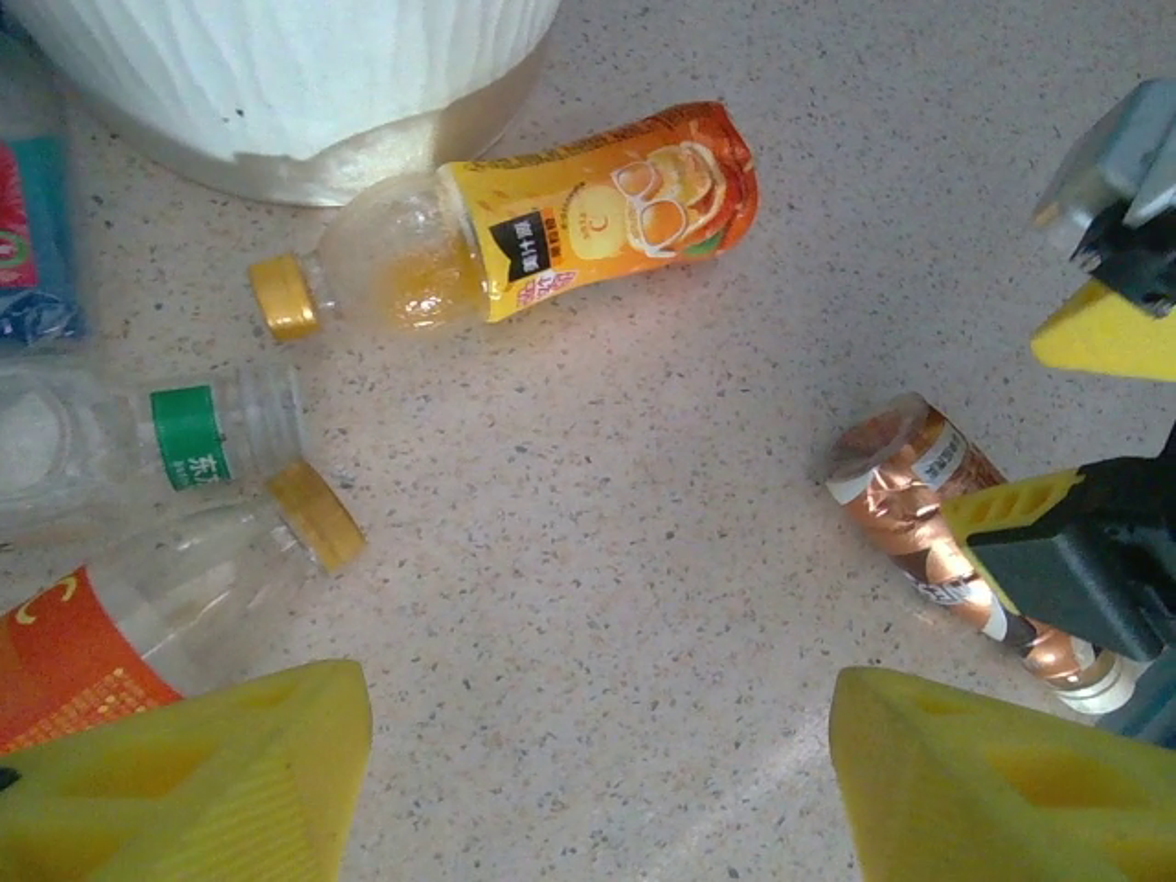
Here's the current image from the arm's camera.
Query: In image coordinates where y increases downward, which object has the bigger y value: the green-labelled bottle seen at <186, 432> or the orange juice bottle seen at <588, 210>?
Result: the green-labelled bottle
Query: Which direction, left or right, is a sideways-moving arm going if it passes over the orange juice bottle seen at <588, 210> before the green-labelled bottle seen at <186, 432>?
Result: left
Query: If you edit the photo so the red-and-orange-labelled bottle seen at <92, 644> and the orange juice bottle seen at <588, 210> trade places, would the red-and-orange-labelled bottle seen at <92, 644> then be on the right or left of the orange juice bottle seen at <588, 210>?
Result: right
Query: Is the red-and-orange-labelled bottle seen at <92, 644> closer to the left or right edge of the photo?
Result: left
